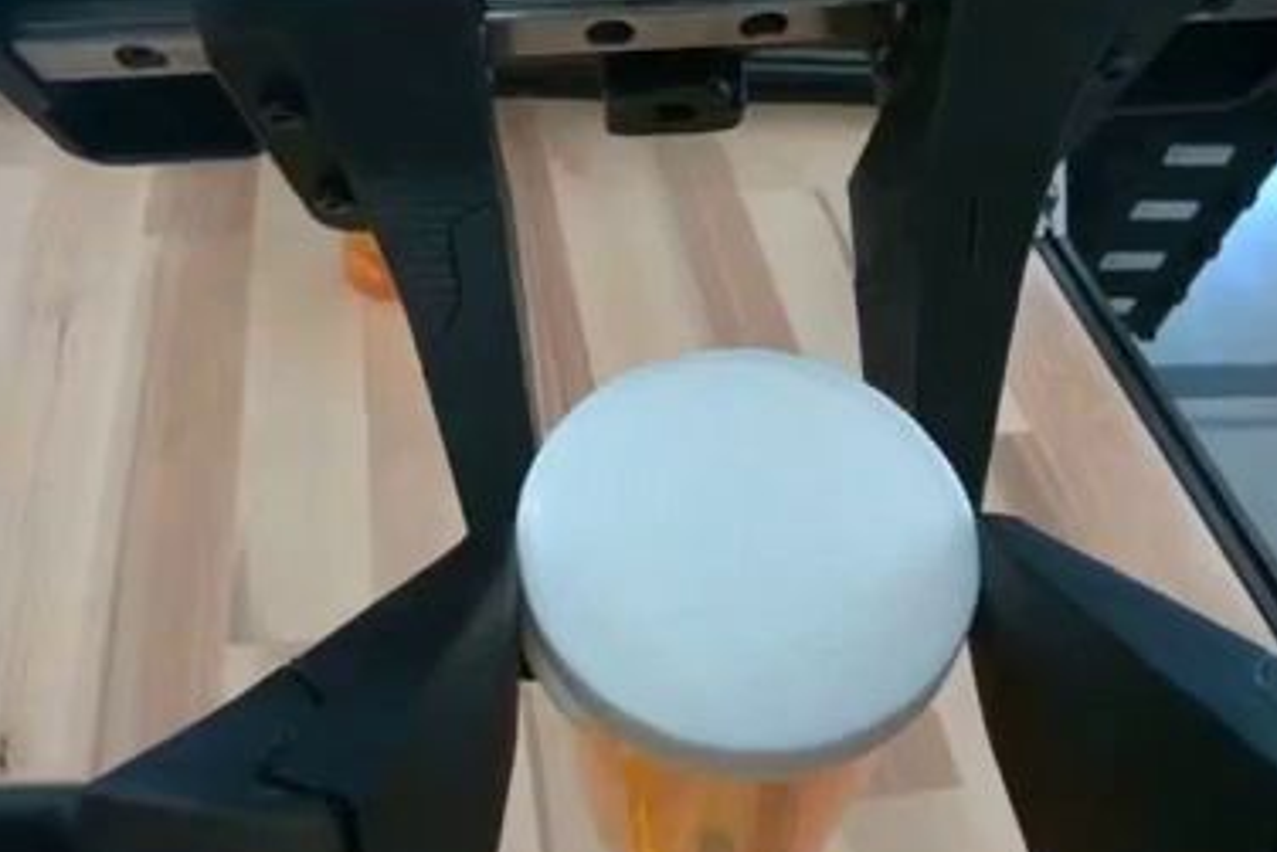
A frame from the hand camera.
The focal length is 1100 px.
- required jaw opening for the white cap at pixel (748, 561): 4.0 cm
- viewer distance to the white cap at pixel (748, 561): 9.7 cm
